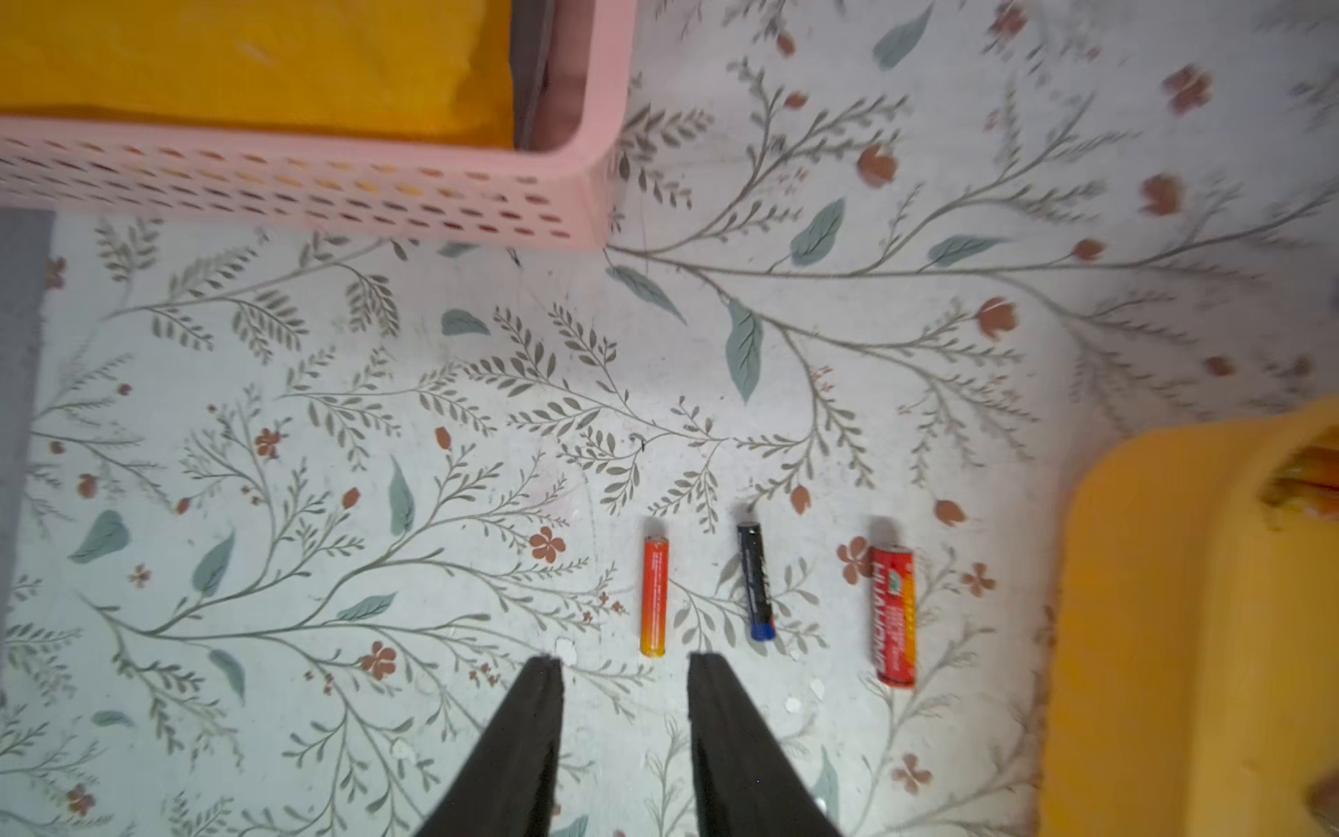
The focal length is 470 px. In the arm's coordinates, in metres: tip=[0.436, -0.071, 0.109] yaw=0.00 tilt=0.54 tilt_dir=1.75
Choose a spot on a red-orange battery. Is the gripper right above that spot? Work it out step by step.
Red-orange battery: at (657, 547)
Going straight down, the gripper lands at: (664, 561)
Gap right in the picture ≈ -0.002 m
Gap up in the picture ≈ 0.005 m
Picture right, in the arm's axes = (cos(yaw), sin(yaw)) = (cos(0.00), sin(0.00)) = (1.000, 0.000)
Picture up, in the arm's axes = (-sin(yaw), cos(yaw)) = (0.000, 1.000)
Move = gap right · picture right + gap up · picture up = -0.002 · (1.000, 0.000) + 0.005 · (0.000, 1.000) = (-0.002, 0.005) m
New position = tip + move = (0.436, -0.071) + (-0.002, 0.005) = (0.434, -0.066) m
Length of the move = √((-0.002)² + 0.005²) = 0.005 m
Lined up (within 0.02 m)? 0.005 < 0.02, so yes
